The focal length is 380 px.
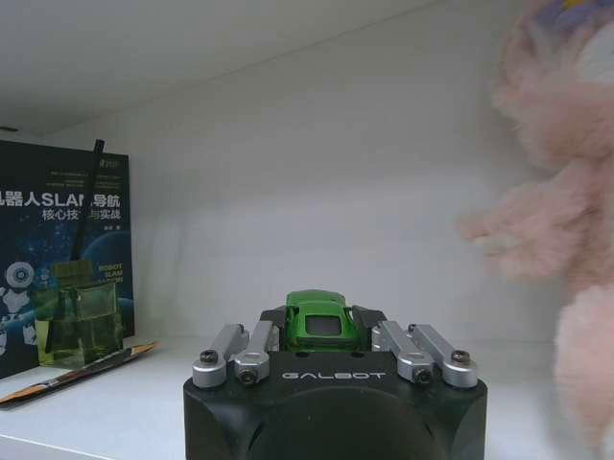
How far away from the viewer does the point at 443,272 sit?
359 mm

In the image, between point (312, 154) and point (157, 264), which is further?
point (157, 264)

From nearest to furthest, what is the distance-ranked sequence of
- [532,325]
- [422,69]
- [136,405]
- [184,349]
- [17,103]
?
[136,405]
[532,325]
[422,69]
[184,349]
[17,103]

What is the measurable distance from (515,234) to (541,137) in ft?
0.259

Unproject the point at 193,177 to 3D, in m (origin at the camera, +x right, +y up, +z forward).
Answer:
(-0.140, 0.071, 0.482)

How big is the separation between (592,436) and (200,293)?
0.419 meters

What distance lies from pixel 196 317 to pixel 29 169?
0.861 feet

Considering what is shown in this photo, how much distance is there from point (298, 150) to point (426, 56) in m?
0.157

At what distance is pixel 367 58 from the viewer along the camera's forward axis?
1.245ft

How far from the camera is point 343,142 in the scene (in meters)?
0.395

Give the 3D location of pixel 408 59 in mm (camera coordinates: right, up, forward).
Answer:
(103, 168, 363)

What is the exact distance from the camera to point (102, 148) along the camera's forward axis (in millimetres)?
416

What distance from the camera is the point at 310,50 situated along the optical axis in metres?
0.406

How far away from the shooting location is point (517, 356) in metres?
0.303

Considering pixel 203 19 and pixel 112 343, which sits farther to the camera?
pixel 112 343

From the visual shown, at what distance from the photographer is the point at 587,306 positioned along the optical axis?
0.592 feet

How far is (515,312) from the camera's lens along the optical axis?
13.10 inches

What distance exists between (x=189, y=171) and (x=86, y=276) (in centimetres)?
17.4

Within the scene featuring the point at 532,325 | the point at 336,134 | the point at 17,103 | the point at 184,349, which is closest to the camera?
the point at 532,325

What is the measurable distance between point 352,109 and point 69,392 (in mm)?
378

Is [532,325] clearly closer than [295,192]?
Yes

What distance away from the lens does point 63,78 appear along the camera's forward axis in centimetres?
42.3

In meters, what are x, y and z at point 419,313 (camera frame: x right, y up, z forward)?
(0.116, -0.080, 0.370)
